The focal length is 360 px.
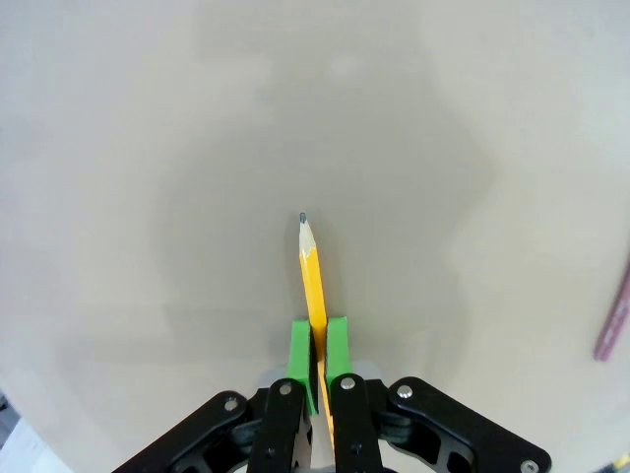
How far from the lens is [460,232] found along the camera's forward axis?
14.1cm

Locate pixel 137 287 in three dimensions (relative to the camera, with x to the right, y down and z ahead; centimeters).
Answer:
(-8.5, 2.0, 15.3)

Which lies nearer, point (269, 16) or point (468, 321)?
point (269, 16)

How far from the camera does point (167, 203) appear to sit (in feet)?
0.447

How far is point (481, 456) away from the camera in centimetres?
7.1

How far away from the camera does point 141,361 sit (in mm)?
173

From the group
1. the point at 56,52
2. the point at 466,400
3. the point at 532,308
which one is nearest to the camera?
the point at 56,52

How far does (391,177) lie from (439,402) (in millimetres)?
81

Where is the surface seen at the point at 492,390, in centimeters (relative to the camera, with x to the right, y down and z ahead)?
(10.4, 8.6, 18.3)

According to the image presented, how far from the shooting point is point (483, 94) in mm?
117

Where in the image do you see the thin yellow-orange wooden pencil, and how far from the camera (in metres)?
[310, 271], 0.140 metres

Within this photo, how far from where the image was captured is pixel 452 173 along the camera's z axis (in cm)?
13.1

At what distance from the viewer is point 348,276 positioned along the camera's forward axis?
0.150 metres

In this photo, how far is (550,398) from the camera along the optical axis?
19.1 centimetres

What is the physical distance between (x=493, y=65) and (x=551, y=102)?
31mm

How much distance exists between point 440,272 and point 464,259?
0.039 ft

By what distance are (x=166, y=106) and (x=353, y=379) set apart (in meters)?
0.117

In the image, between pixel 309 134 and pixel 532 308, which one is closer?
pixel 309 134
